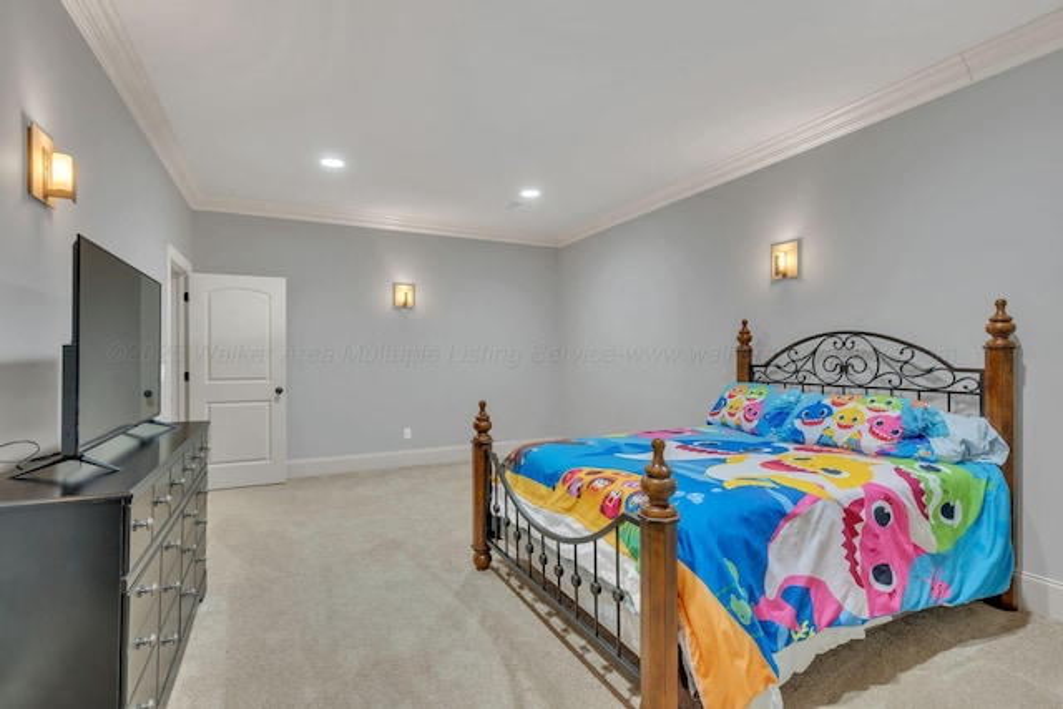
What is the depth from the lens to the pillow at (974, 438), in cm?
246.9
